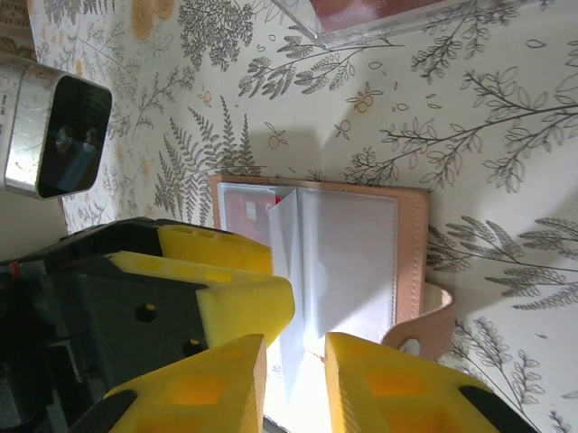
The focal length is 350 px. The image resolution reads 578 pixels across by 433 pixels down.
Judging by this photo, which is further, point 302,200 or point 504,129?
point 302,200

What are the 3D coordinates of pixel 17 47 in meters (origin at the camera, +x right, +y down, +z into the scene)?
(-0.450, -0.278, 0.574)

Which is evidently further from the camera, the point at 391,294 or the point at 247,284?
the point at 391,294

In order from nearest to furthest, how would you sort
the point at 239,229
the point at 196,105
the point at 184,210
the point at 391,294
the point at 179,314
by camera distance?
the point at 179,314 < the point at 391,294 < the point at 239,229 < the point at 196,105 < the point at 184,210

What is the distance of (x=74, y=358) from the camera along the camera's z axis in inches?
4.22

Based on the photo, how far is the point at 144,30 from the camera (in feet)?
0.97

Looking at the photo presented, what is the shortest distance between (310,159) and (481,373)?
130mm

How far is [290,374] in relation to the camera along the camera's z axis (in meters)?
0.24

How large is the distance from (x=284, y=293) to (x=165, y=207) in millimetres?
228

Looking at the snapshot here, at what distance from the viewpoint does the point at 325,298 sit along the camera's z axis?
0.616 ft

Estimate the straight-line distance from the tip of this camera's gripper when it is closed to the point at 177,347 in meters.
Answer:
0.04

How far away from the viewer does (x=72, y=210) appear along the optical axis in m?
0.54

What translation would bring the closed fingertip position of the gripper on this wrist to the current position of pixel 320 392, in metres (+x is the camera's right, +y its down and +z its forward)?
(0.017, 0.076, 0.128)

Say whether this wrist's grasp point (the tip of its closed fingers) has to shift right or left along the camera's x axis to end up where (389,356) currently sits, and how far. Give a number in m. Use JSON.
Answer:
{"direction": "right", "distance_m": 0.020}

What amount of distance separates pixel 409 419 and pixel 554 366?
10.9cm

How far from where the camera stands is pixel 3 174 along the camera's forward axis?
113 mm

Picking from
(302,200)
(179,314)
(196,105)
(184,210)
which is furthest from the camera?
(184,210)

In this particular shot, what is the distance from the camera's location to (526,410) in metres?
0.14

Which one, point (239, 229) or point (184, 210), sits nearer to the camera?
point (239, 229)

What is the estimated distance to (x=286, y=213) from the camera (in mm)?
192

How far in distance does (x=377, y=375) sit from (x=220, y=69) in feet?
0.72

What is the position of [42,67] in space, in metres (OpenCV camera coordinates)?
(-0.080, -0.048, 0.111)

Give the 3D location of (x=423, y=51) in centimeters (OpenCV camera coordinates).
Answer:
(5.4, -6.7, 14.3)

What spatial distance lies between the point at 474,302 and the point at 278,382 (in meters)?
0.16

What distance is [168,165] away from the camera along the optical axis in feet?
1.00

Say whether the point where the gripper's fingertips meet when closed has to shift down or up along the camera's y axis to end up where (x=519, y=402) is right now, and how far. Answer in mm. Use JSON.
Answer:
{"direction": "down", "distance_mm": 40}

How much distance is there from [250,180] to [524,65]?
154 mm
